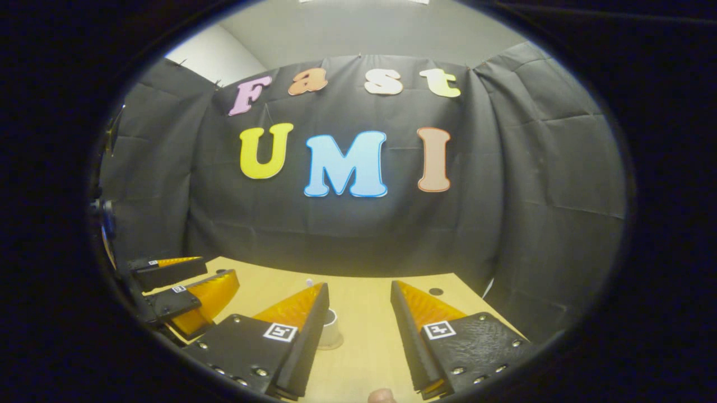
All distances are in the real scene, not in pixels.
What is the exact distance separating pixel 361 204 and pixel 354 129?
361 mm

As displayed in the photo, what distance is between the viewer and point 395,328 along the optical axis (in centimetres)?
34.6

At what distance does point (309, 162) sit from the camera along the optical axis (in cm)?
71.1

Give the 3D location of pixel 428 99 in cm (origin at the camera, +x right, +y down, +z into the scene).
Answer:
(32.3, -56.8, 65.8)

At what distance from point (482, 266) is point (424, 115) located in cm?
81.4

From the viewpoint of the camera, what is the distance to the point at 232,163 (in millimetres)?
725

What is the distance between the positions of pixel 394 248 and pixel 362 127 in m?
0.581

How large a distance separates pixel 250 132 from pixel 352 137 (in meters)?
0.541

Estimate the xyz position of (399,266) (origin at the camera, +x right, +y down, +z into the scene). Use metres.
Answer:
(0.160, 0.277, 0.685)

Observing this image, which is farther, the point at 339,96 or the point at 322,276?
the point at 339,96

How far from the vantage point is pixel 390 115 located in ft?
2.229

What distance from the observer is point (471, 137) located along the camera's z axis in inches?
24.72

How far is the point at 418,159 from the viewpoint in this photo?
665 millimetres

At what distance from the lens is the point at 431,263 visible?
2.196ft

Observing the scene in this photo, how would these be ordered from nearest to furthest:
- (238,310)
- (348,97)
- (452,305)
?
1. (238,310)
2. (452,305)
3. (348,97)

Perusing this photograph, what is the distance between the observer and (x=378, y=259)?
2.272 ft

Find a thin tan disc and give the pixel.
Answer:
(333, 346)
